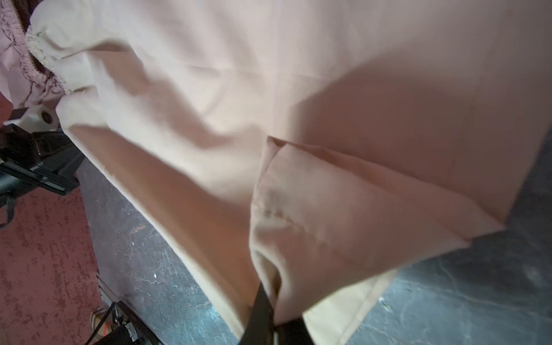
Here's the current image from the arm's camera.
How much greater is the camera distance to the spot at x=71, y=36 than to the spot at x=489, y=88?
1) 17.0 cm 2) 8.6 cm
1) 17.0 cm
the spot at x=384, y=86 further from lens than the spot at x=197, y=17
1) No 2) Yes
1) No
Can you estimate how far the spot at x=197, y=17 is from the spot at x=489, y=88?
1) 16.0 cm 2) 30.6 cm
1) 16.0 cm
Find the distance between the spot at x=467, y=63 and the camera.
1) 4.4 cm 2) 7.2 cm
2) 7.2 cm
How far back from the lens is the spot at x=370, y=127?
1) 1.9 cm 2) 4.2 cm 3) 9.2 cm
3) 9.2 cm
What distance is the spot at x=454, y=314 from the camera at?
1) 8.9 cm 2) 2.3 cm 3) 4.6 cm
1) 8.9 cm
